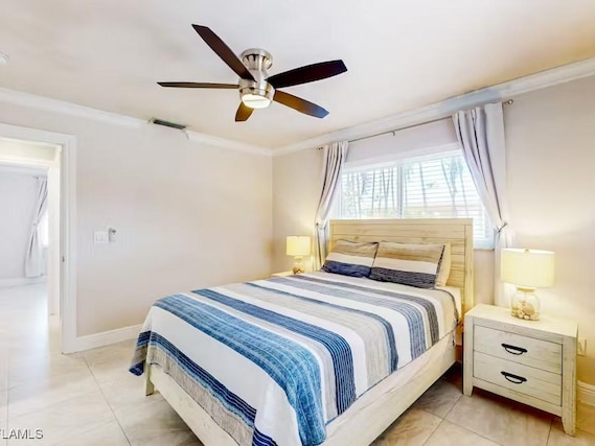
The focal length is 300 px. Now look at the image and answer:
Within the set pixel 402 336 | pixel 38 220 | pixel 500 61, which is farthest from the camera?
pixel 38 220

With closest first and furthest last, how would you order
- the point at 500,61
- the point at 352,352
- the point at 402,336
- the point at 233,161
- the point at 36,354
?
the point at 352,352 → the point at 402,336 → the point at 500,61 → the point at 36,354 → the point at 233,161

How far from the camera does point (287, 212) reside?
4.58 meters

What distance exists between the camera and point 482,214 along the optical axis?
8.95 feet

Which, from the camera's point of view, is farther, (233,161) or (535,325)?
(233,161)

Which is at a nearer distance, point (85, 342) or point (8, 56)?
point (8, 56)

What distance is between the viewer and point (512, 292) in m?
2.43

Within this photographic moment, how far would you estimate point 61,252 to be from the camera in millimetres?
3100

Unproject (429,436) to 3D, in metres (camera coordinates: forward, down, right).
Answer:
(1.84, 1.32, 0.82)

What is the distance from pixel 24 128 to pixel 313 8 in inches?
113

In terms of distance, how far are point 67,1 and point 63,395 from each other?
8.64ft

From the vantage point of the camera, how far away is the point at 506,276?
2143mm

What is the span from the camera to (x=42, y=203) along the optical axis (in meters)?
6.67

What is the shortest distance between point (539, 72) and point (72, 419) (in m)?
4.20

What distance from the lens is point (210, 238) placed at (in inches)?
163

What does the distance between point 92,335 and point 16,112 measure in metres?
2.27

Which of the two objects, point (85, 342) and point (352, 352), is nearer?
point (352, 352)

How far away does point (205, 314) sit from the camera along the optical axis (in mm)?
1839

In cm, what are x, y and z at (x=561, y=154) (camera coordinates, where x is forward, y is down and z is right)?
(227, -53, 203)

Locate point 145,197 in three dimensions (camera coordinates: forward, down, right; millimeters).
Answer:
(3568, -294, -1776)

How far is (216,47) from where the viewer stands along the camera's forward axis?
154cm

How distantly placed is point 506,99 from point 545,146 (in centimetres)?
51

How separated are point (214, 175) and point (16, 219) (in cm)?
536
